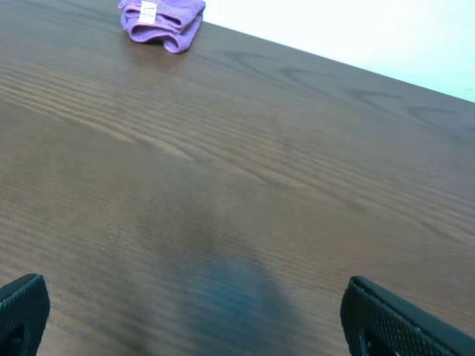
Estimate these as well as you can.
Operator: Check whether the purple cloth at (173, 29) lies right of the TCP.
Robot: no
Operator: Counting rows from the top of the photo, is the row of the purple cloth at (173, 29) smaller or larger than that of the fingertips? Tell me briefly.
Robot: The row number is smaller for the purple cloth at (173, 29).
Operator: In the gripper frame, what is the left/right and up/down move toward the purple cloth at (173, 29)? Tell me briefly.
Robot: You'd move 2.5 centimetres left and 6.3 centimetres up.
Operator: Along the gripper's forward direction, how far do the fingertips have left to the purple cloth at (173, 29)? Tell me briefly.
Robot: Roughly 40.5 centimetres ahead of the tips.
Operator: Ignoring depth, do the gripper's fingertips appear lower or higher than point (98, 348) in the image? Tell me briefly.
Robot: The gripper's fingertips are higher in the image.
